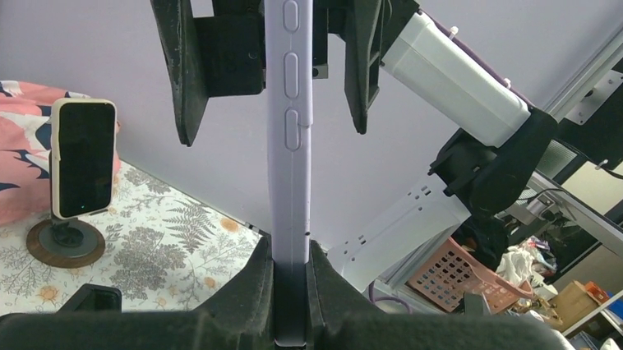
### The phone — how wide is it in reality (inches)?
2.8 inches

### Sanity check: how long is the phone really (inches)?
5.9 inches

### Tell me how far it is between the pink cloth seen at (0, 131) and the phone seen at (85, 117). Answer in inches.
7.3 inches

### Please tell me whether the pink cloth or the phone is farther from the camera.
The pink cloth

